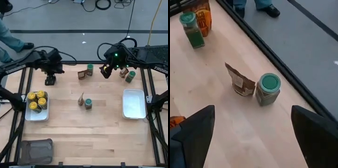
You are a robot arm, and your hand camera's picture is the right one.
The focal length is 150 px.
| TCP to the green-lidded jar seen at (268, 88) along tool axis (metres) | 0.196 |
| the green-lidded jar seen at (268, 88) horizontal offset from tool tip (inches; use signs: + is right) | +2.0 |
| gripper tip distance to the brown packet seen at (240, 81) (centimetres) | 24.8 |
